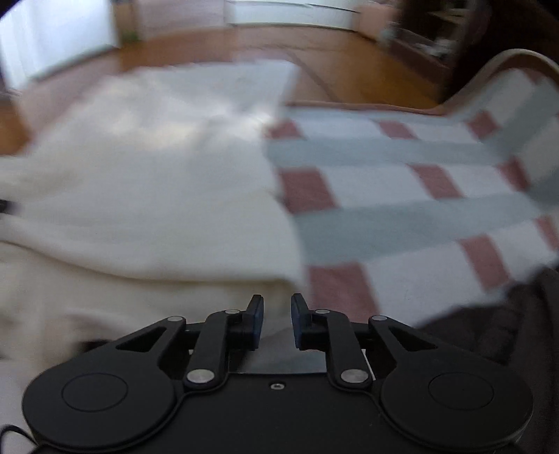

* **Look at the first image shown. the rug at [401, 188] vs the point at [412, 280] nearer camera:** the point at [412, 280]
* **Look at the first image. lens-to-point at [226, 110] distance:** 36 centimetres
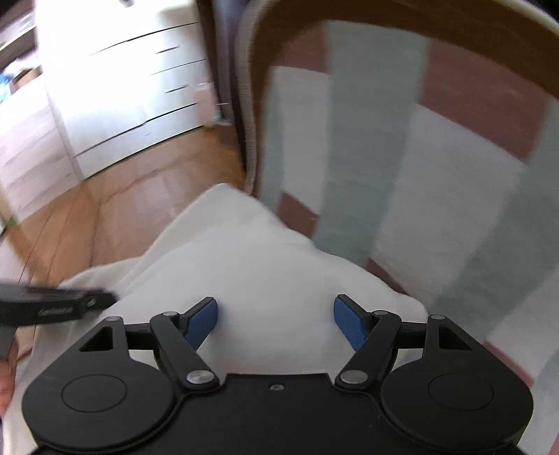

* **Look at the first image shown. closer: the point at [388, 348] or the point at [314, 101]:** the point at [388, 348]
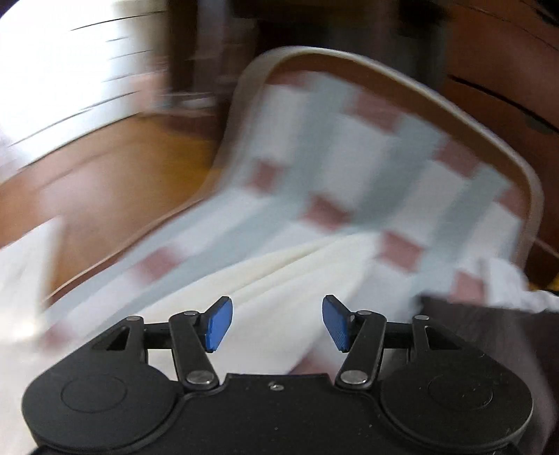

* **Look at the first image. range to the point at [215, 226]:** 20 centimetres
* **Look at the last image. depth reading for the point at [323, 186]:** 43 centimetres
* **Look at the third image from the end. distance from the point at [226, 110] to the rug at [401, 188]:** 28 centimetres
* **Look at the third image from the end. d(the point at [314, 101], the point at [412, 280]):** 36 centimetres
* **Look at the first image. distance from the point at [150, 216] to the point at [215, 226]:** 7 centimetres
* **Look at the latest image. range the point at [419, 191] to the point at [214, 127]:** 61 centimetres
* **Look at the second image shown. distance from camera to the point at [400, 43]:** 9 centimetres
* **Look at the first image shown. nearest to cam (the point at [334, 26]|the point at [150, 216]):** the point at [150, 216]
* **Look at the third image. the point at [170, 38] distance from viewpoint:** 68 centimetres
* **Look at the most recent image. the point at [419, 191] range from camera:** 36 centimetres
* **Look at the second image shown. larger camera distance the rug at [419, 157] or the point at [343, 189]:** the point at [343, 189]
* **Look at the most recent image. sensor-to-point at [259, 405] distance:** 5 centimetres
